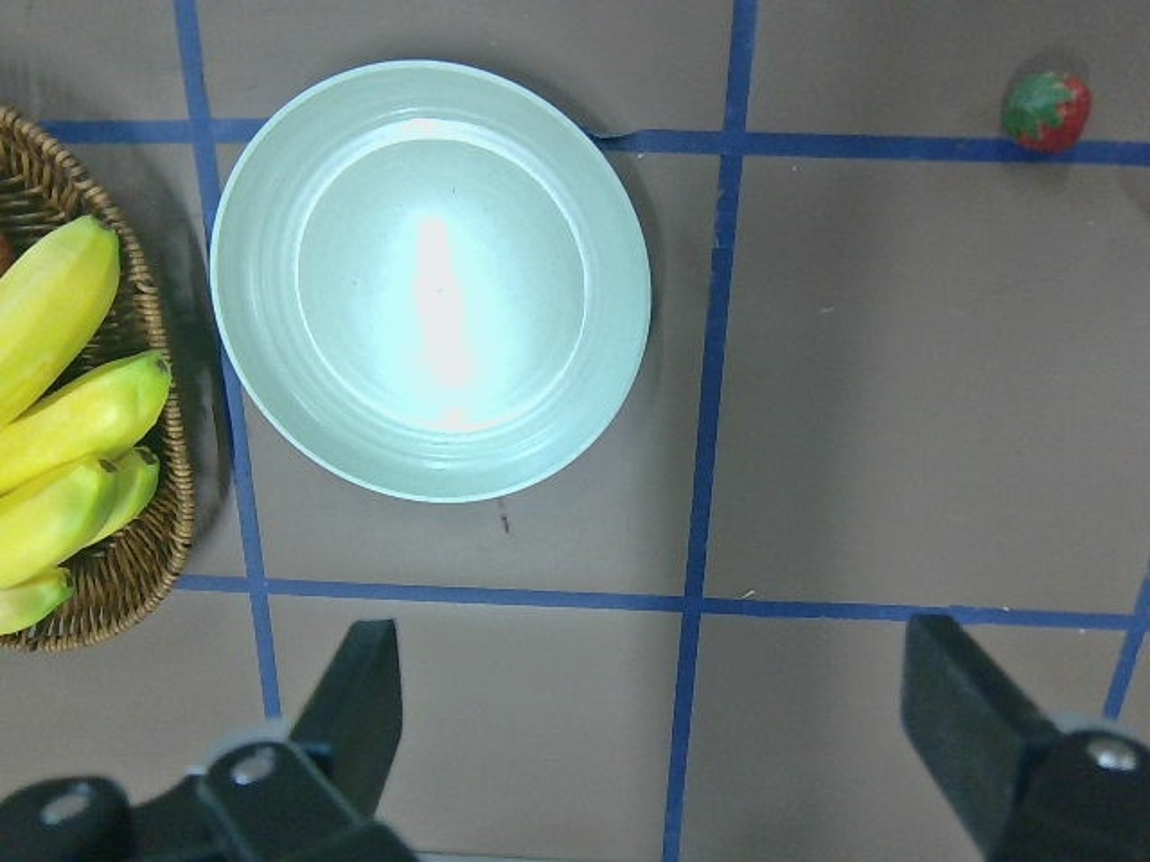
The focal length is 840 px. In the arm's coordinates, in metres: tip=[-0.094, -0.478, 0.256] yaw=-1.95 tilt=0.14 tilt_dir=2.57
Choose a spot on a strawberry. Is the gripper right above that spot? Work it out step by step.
Strawberry: at (1048, 106)
Going straight down, the gripper lands at: (639, 341)
Gap right in the image ≈ 0.163 m
Gap up in the image ≈ 0.096 m
Image right, in the arm's axes = (cos(yaw), sin(yaw)) = (cos(-1.95), sin(-1.95)) = (-0.370, -0.929)
Image up, in the arm's axes = (-sin(yaw), cos(yaw)) = (0.929, -0.370)
Move = gap right * image right + gap up * image up = 0.163 * (-0.370, -0.929) + 0.096 * (0.929, -0.370) = (0.029, -0.187) m
Goal = tip + move = (-0.094, -0.478) + (0.029, -0.187) = (-0.065, -0.665) m
Length of the move = sqrt(0.029^2 + (-0.187)^2) = 0.189 m
Lined up (within 0.02 m)? 0.189 >= 0.02, so no
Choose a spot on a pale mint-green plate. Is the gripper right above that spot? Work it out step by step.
Pale mint-green plate: at (433, 273)
Going straight down, the gripper lands at: (639, 341)
Gap right in the image ≈ -0.094 m
Gap up in the image ≈ 0.029 m
Image right, in the arm's axes = (cos(yaw), sin(yaw)) = (cos(-1.95), sin(-1.95)) = (-0.370, -0.929)
Image up, in the arm's axes = (-sin(yaw), cos(yaw)) = (0.929, -0.370)
Move = gap right * image right + gap up * image up = -0.094 * (-0.370, -0.929) + 0.029 * (0.929, -0.370) = (0.062, 0.077) m
Goal = tip + move = (-0.094, -0.478) + (0.062, 0.077) = (-0.032, -0.401) m
Length of the move = sqrt(0.062^2 + 0.077^2) = 0.099 m
Lined up (within 0.02 m)? 0.099 >= 0.02, so no
